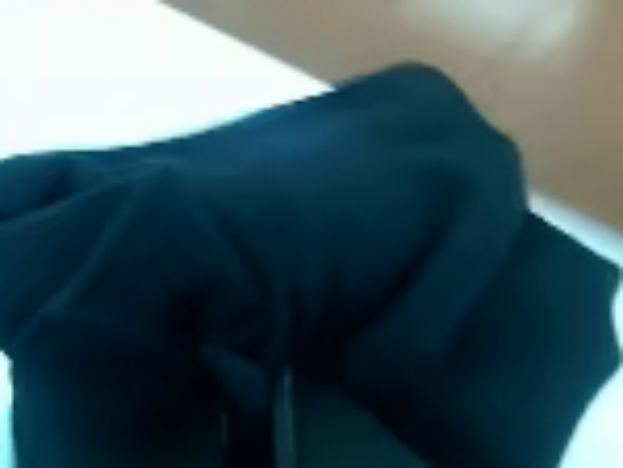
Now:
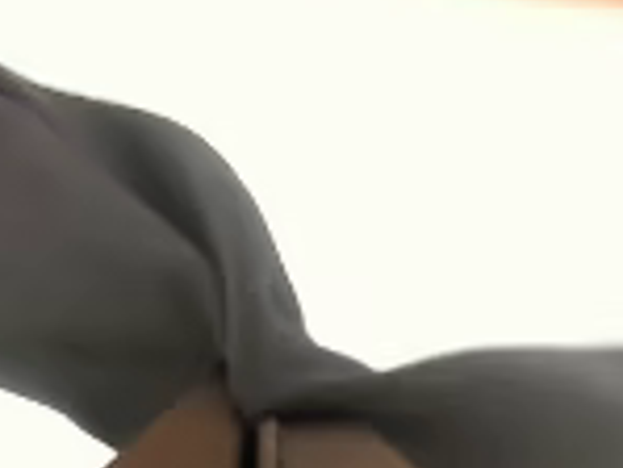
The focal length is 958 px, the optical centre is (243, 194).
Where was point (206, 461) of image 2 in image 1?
on the gripper
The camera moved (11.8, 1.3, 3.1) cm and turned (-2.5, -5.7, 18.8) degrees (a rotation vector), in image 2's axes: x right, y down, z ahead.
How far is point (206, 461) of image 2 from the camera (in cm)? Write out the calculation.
In image 1: it moves with the camera, so can't triangulate
Depth ≈ 14.1 cm
